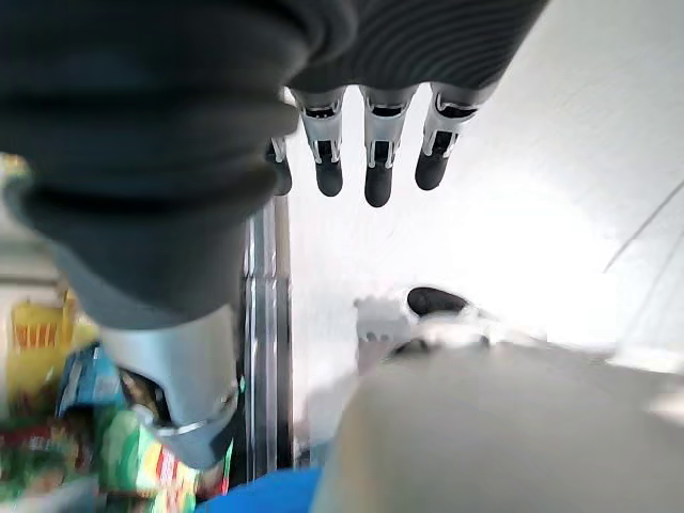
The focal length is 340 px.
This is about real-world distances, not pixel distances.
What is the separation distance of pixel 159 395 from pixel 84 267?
3.3 cm

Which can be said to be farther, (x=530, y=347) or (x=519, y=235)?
(x=519, y=235)

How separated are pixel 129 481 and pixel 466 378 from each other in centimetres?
52.2

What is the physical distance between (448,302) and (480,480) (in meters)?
0.440

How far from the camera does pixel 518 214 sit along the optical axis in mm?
587

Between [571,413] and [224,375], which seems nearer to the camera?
[224,375]

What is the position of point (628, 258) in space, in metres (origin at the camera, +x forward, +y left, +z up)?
(0.549, -0.494, 0.024)

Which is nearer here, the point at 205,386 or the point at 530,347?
the point at 205,386

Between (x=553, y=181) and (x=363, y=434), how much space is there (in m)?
0.602

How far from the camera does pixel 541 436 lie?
14.3 centimetres

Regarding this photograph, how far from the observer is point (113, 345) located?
0.068 meters

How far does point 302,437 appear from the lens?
2.247 feet

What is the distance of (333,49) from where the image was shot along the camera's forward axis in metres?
0.064

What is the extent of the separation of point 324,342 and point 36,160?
0.646 m

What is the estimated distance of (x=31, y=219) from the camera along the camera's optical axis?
50 mm

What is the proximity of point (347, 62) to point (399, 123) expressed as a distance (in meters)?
0.077

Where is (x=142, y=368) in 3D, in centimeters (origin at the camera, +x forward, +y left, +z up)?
(6.9, 3.8, -2.0)

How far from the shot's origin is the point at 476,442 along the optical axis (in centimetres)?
14.2

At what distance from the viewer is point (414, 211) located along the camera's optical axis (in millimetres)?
630

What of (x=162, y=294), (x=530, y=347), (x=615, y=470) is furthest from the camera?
(x=530, y=347)

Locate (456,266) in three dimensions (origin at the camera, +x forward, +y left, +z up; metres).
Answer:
(0.608, -0.236, 0.011)

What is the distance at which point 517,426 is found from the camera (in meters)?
0.149

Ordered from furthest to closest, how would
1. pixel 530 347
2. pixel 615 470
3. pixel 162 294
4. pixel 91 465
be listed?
pixel 91 465
pixel 530 347
pixel 615 470
pixel 162 294
